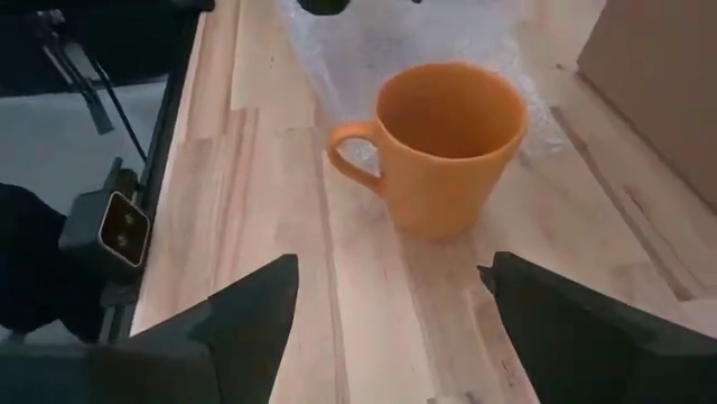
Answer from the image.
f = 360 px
- lens-to-pixel <634, 333> distance: 2.4in
- 3D dist pixel <497, 235> to pixel <247, 385>: 9.5in
- pixel <497, 235> camera distance: 10.8in
- pixel <634, 333> / pixel <697, 208> distance: 12.0in
- pixel <437, 339> observed depth: 9.1in
